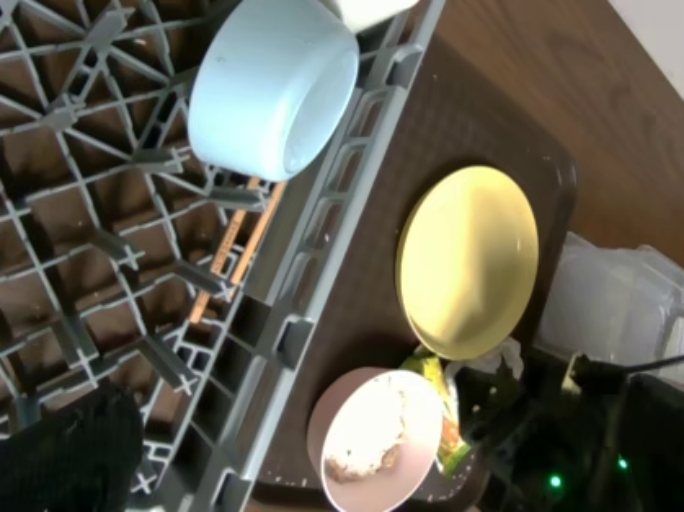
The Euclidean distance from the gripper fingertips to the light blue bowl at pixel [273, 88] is twenty centimetres.
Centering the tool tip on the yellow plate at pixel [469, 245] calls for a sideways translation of nine centimetres to the right.
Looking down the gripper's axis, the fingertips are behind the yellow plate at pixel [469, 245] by thirty-eight centimetres.
